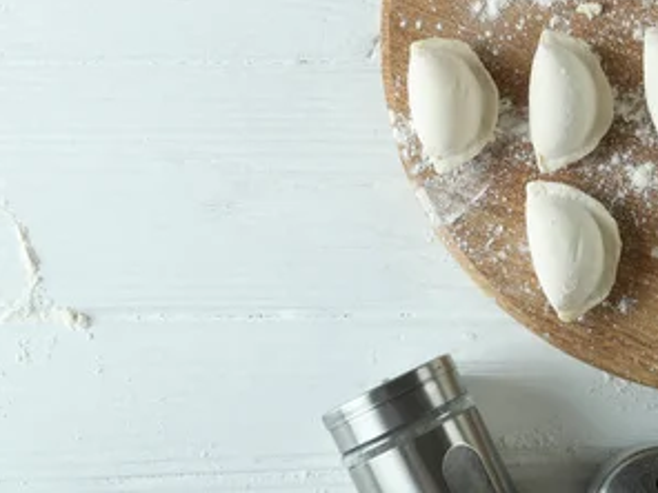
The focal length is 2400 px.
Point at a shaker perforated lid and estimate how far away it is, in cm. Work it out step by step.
Location: (396, 405)
Edge pixels: (332, 434), (459, 374)
Apparent size = √((459 − 332)² + (434 − 374)²) = 140 px
Physical size ≈ 5.2 cm
Distance = focal length × physical size / apparent size = 2400 × 5.2 / 140 = 89.1 cm
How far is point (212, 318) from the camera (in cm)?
94.0
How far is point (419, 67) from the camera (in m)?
0.904
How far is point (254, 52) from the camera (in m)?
0.949
